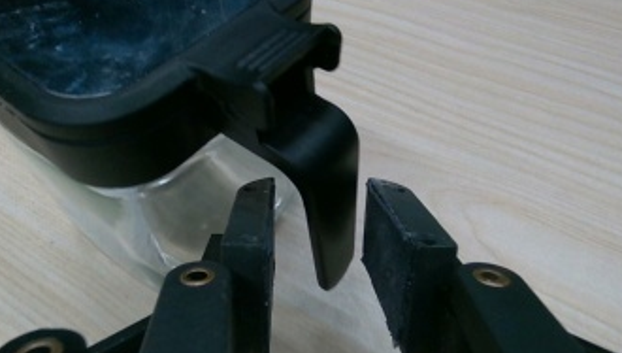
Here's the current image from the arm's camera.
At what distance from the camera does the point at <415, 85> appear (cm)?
20.8

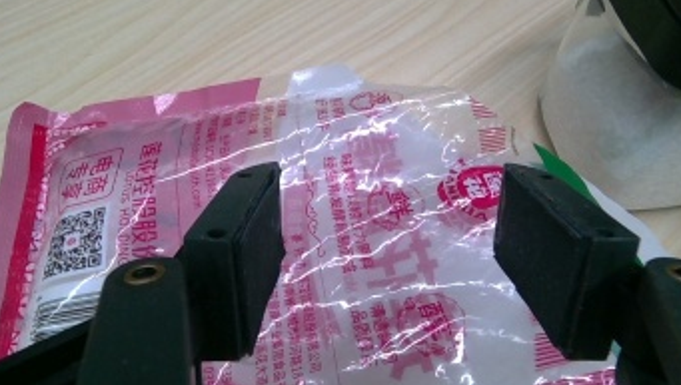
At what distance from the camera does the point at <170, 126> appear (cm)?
17.4

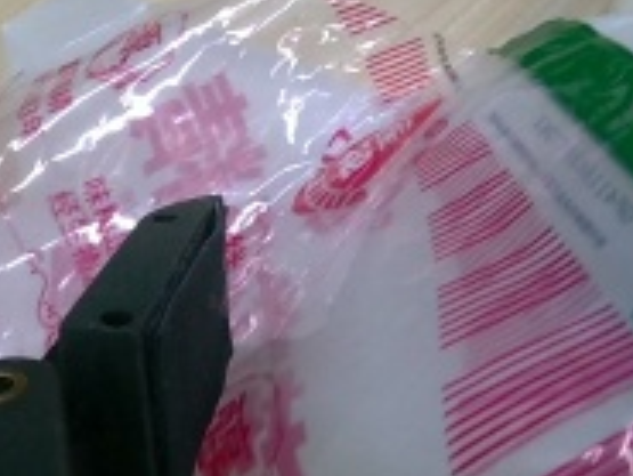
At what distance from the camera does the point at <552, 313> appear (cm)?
7.4

